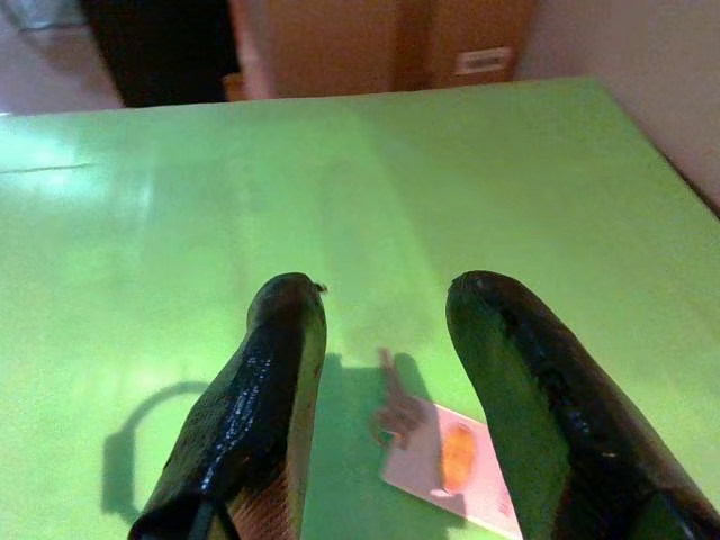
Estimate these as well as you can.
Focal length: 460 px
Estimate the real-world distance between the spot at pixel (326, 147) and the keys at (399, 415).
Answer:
Straight-line distance, the spot at pixel (326, 147) to the keys at (399, 415): 224 millimeters.
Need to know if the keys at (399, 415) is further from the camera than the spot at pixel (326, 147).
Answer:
no
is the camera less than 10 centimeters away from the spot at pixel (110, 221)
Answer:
no
